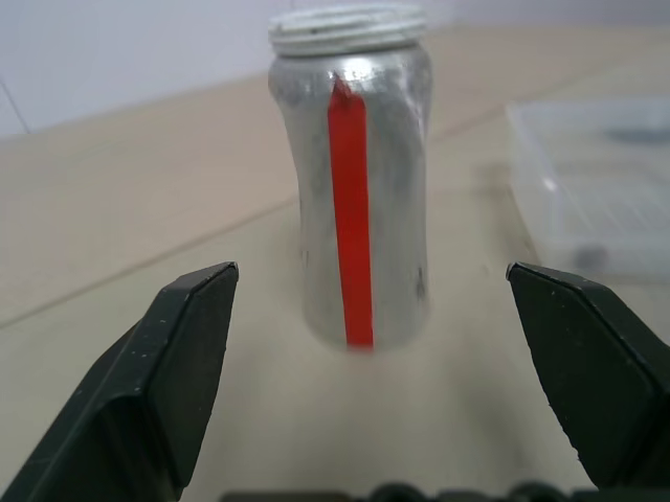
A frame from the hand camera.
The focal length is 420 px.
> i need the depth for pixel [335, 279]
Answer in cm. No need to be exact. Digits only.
15
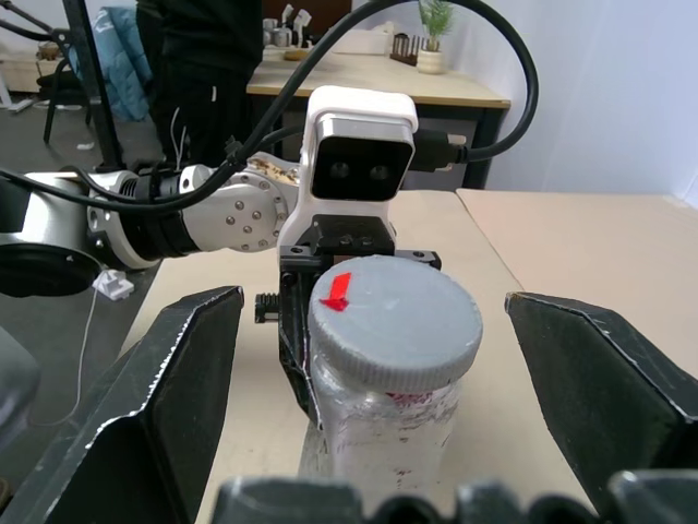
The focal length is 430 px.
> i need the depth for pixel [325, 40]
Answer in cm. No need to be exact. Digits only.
17
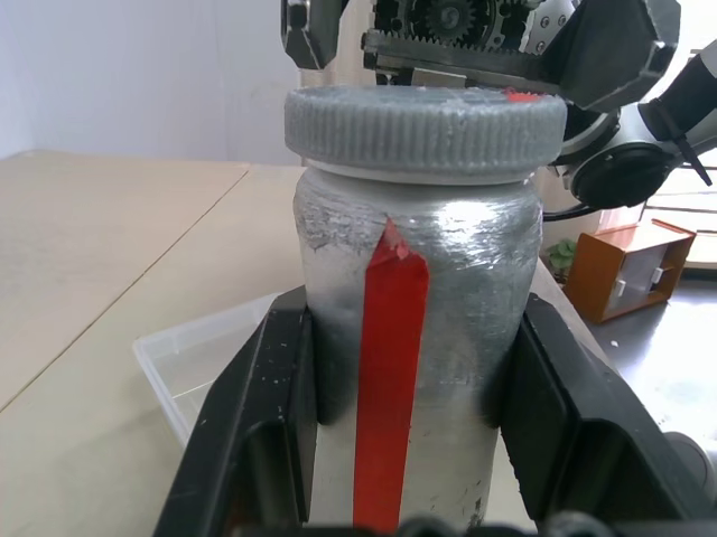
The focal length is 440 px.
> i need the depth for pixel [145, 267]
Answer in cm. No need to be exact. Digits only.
37
